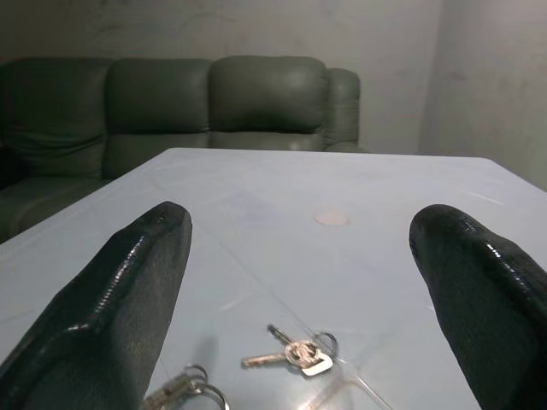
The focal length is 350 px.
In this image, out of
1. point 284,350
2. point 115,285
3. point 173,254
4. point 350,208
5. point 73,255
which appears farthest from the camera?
point 350,208

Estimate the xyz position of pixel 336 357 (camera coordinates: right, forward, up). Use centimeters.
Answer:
(4.4, 24.0, -10.8)

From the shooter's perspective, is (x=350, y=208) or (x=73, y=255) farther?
(x=350, y=208)

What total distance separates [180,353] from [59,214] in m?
0.313

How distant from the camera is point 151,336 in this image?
7.3 cm

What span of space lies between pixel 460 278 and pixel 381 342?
199 mm

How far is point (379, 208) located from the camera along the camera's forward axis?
1.601 ft

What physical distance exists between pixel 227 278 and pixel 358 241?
0.527 feet

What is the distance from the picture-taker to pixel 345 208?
486mm

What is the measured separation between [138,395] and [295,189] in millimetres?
499

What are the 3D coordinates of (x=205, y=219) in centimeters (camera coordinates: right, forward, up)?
(-8.7, 44.8, -2.3)

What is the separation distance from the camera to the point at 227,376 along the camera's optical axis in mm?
224

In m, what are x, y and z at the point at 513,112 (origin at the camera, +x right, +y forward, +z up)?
(0.669, 0.961, 0.249)

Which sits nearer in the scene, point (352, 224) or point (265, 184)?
point (352, 224)

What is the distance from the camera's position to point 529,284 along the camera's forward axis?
63mm

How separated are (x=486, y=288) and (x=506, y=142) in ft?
3.681

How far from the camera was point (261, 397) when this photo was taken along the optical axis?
21.1 centimetres

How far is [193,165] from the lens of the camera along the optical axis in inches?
28.58

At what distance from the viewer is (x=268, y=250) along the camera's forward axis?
0.374 metres

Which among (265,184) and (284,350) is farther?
(265,184)

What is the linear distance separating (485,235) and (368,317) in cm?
22.1

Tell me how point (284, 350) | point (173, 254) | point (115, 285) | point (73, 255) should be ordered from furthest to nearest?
point (73, 255) → point (284, 350) → point (173, 254) → point (115, 285)

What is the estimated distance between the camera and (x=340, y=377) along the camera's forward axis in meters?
0.225
